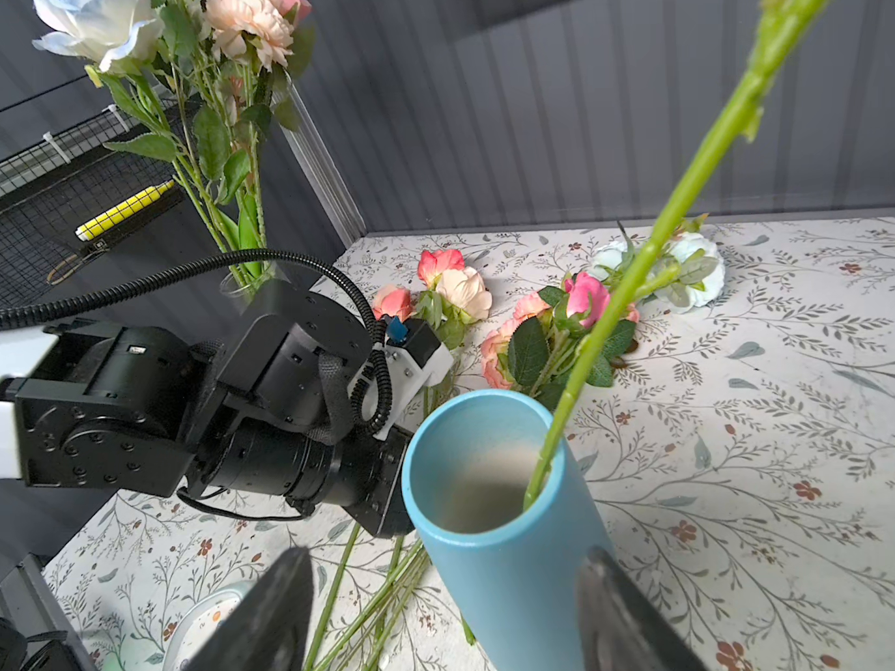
Which side of the image, left or right, is nearer to the flower at 101,15?
Answer:
Left.
To shift a zoomed-in viewing window from the blue vase over to the flower at 101,15, would the window move right or left?
Answer:
Left.
